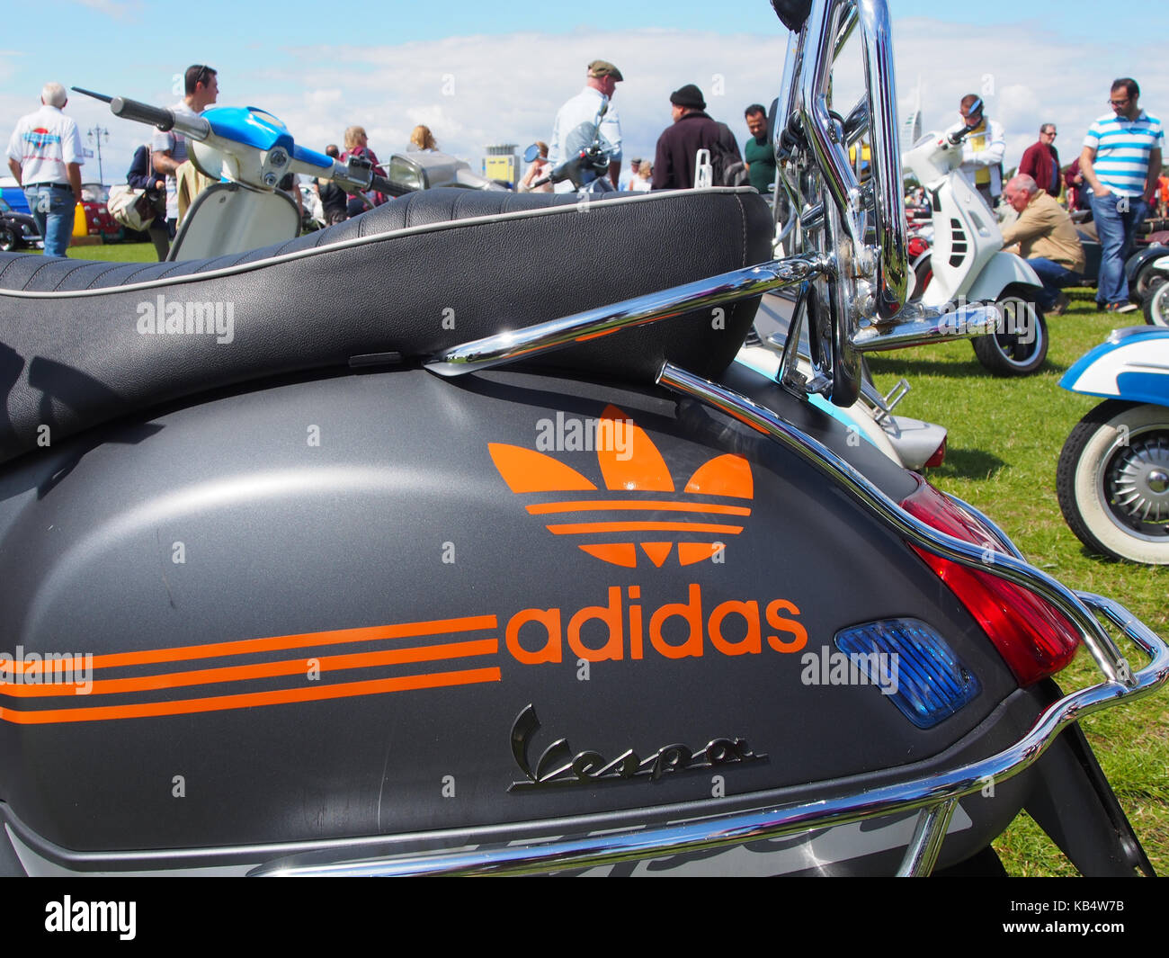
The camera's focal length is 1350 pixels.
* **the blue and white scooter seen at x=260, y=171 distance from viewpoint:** 8 feet
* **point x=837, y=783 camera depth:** 5 feet
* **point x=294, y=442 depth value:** 5 feet
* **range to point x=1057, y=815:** 6 feet
